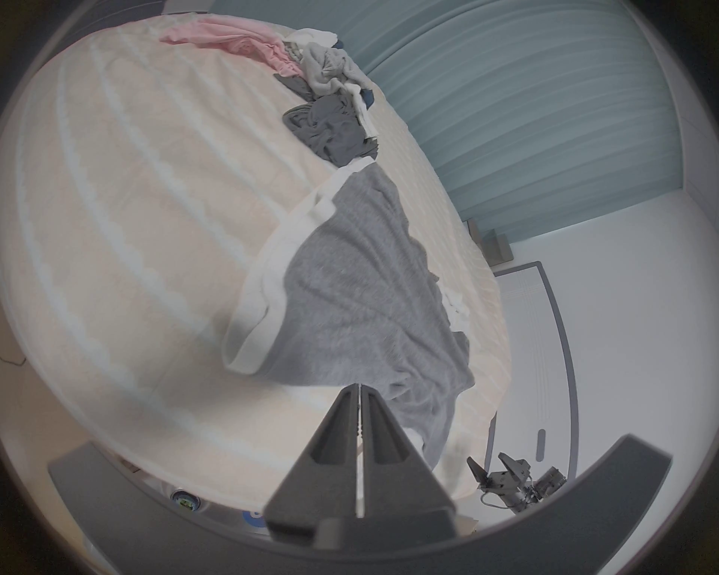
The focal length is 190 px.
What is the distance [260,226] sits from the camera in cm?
19.7

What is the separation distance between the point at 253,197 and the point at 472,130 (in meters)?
1.471

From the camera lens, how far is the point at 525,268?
1.270m

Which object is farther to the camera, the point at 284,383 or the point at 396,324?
the point at 396,324

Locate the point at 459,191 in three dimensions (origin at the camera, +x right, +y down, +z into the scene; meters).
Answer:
(0.790, -0.751, 1.319)

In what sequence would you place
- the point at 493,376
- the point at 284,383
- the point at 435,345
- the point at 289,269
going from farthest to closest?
the point at 493,376 > the point at 435,345 > the point at 289,269 > the point at 284,383

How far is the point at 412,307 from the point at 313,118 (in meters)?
0.375

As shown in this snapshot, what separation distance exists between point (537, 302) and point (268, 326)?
5.277ft

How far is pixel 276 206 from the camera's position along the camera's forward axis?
8.53 inches

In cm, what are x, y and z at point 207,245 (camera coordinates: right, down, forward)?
(-14.2, -4.0, 15.3)

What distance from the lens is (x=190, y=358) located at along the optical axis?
0.405ft

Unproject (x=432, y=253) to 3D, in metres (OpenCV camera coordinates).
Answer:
(0.220, -0.101, 0.551)

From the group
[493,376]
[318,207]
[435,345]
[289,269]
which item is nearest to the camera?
[289,269]

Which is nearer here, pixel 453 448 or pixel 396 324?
pixel 396 324

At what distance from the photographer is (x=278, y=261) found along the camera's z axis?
0.650 ft

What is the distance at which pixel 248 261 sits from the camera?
17.8 centimetres

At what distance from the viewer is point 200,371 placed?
0.126 meters

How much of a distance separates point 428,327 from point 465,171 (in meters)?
1.375

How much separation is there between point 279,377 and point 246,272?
10.6 centimetres

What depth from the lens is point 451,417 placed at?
0.392 meters

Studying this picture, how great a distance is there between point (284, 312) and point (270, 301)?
1.8cm

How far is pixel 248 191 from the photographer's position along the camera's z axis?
0.634ft

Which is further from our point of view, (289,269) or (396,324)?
(396,324)
